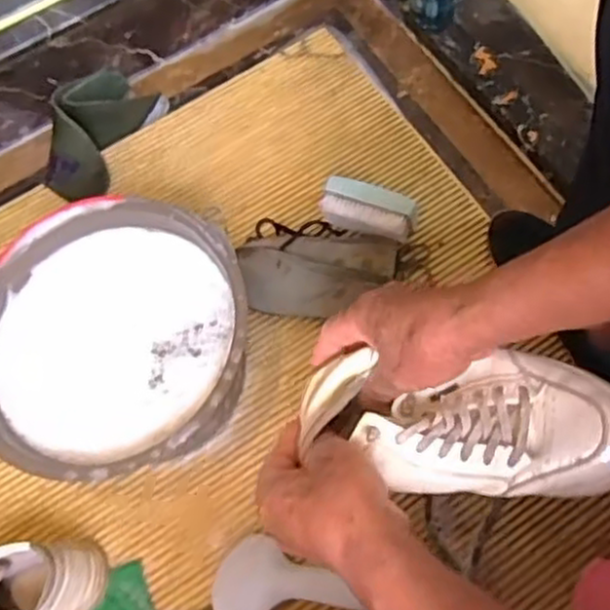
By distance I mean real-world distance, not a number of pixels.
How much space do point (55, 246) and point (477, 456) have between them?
524mm

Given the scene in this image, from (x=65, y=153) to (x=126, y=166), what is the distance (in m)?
0.082

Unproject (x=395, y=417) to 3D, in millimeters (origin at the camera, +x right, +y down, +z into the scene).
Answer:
(67, 77, 541)

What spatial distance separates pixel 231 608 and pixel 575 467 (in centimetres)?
43.8

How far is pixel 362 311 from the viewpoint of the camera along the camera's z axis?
53.4cm

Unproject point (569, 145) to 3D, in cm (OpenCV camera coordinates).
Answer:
(34.3, -20.7, 91.1)

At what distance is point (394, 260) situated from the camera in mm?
917

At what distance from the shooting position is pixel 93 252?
0.837 metres

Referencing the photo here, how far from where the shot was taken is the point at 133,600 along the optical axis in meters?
0.835

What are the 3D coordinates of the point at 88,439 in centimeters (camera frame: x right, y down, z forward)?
(-20.5, 12.4, 75.8)

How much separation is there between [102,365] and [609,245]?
54.6 centimetres

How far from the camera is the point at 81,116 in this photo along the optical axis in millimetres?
1021

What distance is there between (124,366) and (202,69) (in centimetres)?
53.1

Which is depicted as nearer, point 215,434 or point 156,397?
point 156,397

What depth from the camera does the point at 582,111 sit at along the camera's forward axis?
3.140 feet

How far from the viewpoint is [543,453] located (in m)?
0.483

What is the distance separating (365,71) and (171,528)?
646 mm

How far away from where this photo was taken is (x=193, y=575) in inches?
32.78

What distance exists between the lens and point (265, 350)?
2.992 ft
